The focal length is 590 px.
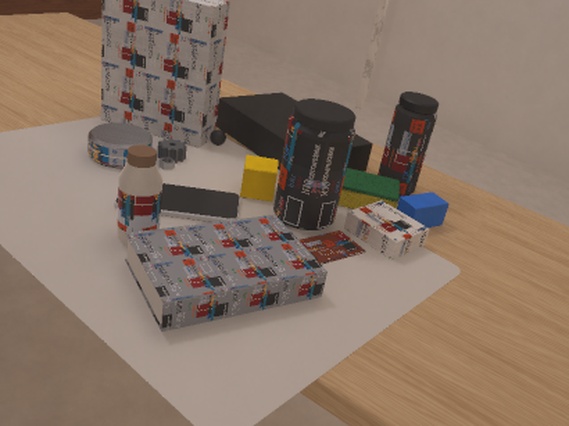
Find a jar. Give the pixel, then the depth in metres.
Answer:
[314, 164], 0.709 metres

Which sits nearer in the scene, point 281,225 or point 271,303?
point 271,303

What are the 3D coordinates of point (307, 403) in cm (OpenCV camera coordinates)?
(5.2, 43.2, 134.0)

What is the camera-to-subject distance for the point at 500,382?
1.856 ft

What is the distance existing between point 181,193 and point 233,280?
0.226 m

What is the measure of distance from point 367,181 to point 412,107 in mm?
121

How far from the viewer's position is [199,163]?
0.880m

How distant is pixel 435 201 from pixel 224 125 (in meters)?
0.380

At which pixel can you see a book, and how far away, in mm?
(221,269), 597 mm

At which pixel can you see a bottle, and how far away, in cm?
[139,192], 63.8 cm

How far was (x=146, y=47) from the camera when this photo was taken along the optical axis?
88.0 cm

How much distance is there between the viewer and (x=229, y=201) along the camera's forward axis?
77.6cm

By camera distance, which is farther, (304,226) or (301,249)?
(304,226)

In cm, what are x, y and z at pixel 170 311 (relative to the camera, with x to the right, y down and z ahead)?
(-10.4, 9.0, 54.8)

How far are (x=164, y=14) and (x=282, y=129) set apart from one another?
9.16 inches

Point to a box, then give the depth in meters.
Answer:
[386, 229], 0.740 meters

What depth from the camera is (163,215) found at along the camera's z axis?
0.734 meters

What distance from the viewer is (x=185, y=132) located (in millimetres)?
920

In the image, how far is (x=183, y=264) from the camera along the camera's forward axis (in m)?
0.596

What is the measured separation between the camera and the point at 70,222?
0.690 metres

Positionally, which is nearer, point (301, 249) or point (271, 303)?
point (271, 303)
